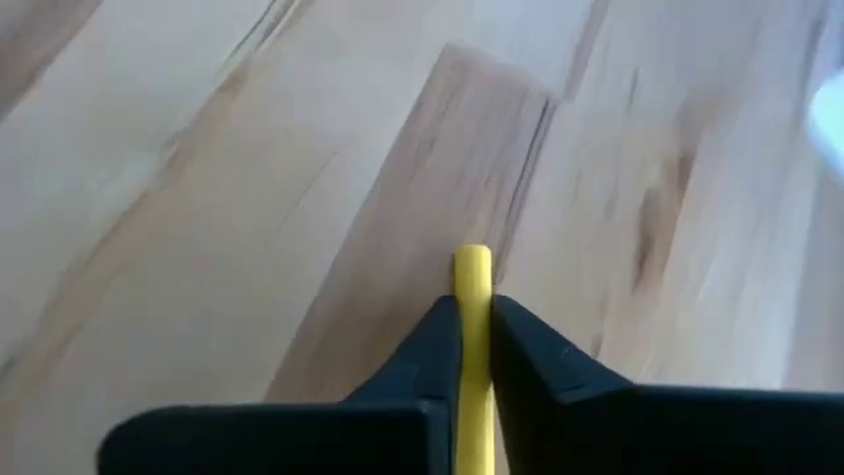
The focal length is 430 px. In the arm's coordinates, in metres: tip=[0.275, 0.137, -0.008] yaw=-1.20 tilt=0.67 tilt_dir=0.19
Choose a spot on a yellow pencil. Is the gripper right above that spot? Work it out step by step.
Yellow pencil: at (472, 283)
Where the gripper would land: (466, 314)
Gap right in the image ≈ -0.002 m
Gap up in the image ≈ 0.005 m
Image right, in the arm's axes = (cos(yaw), sin(yaw)) = (cos(-1.20), sin(-1.20)) = (0.362, -0.932)
Image up, in the arm's axes = (-sin(yaw), cos(yaw)) = (0.932, 0.362)
Move = gap right * image right + gap up * image up = -0.002 * (0.362, -0.932) + 0.005 * (0.932, 0.362) = (0.004, 0.004) m
New position = tip + move = (0.275, 0.137) + (0.004, 0.004) = (0.279, 0.141) m
Distance to move = sqrt(0.004^2 + 0.004^2) = 0.006 m
Lined up (within 0.02 m)? 0.006 < 0.02, so yes
